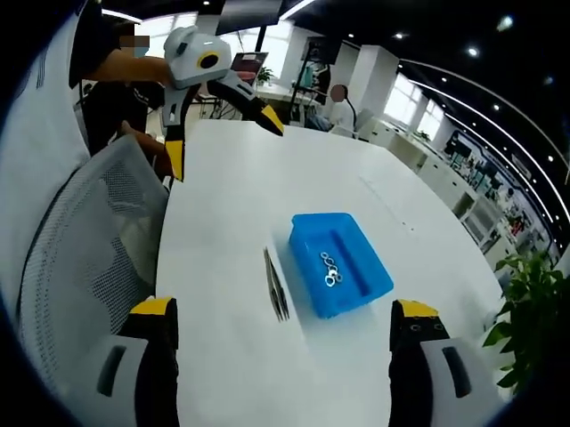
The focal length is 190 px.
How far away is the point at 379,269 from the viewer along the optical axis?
0.274 metres

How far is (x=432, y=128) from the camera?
13.083ft

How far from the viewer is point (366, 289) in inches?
11.43

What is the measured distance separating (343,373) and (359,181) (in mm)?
550

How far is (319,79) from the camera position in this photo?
1950mm

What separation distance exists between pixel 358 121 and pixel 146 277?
8.717ft

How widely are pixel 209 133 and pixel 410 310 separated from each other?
72.9 centimetres

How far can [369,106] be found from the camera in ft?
11.397

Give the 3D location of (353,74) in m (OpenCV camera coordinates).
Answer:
(1.560, -3.370, 3.260)

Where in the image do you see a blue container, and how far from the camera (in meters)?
(338, 262), 0.323 meters

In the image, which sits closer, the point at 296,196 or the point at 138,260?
the point at 138,260

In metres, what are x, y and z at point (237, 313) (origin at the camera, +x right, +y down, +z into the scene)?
(-0.065, 0.127, 0.221)

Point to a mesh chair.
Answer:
[89,257]

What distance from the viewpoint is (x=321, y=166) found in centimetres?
59.3

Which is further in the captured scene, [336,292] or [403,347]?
[336,292]

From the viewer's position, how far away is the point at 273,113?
0.240m

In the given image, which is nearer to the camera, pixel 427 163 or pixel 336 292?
pixel 336 292

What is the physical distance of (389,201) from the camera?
1.814ft

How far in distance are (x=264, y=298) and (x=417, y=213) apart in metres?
0.598
